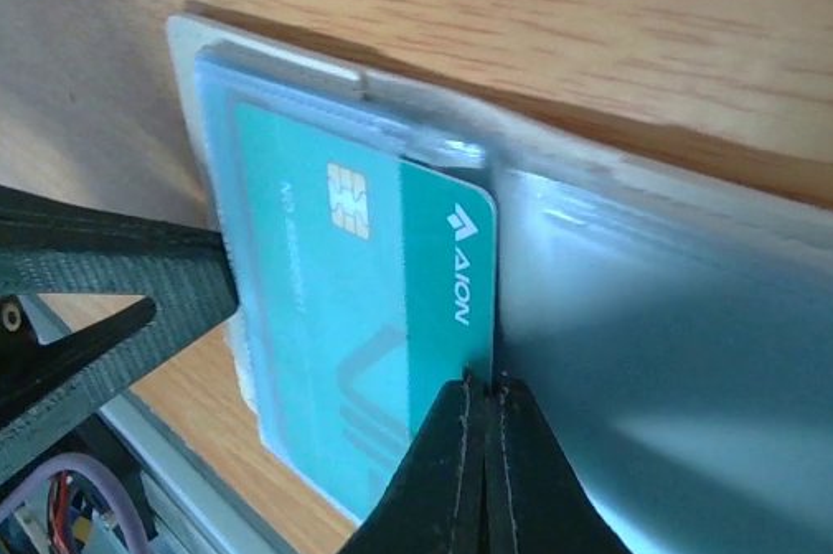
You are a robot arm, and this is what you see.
the teal plastic card offset from fingertips (cm; count left and up and forward as positive) = (2.0, 1.8, 1.7)
